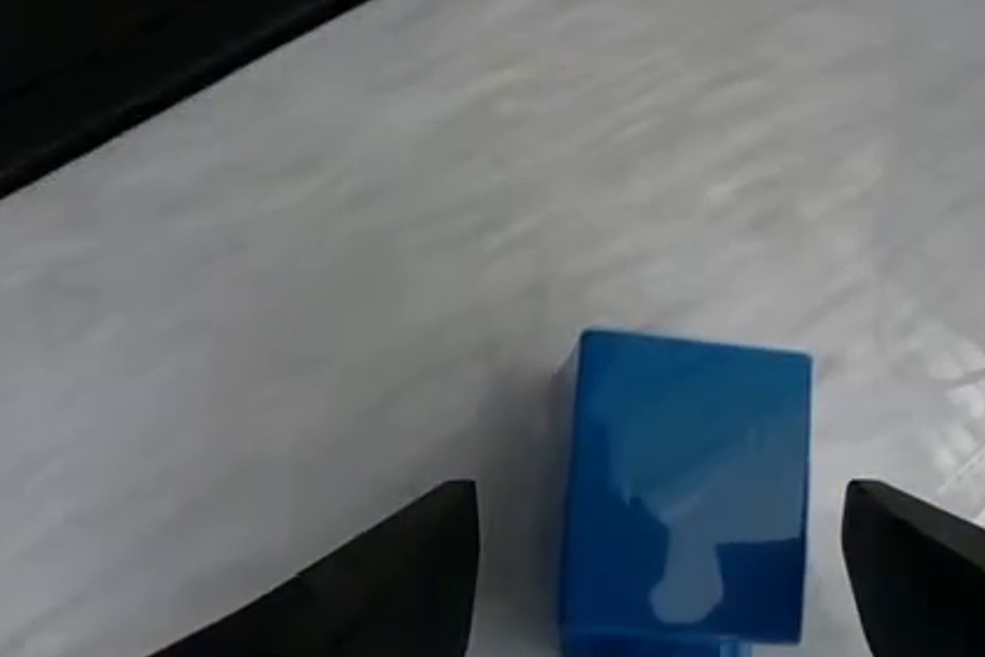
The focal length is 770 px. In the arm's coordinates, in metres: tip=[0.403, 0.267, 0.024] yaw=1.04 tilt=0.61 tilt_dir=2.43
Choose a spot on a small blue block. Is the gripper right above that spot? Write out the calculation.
Small blue block: pixel (683, 503)
Spot straight below the gripper: (659, 523)
Error right in the image ≈ 0.000 m
Error up in the image ≈ 0.001 m
Image right, in the arm's axes = (cos(yaw), sin(yaw)) = (cos(1.04), sin(1.04)) = (0.506, 0.862)
Image up, in the arm's axes = (-sin(yaw), cos(yaw)) = (-0.862, 0.506)
Move = error right × image right + error up × image up = 0.000 × (0.506, 0.862) + 0.001 × (-0.862, 0.506) = (-0.001, 0.001) m
Target = tip + move = (0.403, 0.267) + (-0.001, 0.001) = (0.402, 0.268) m
Distance to move = √((-0.001)² + 0.001²) = 0.001 m
Lined up (within 0.02 m)? 0.001 < 0.02, so yes
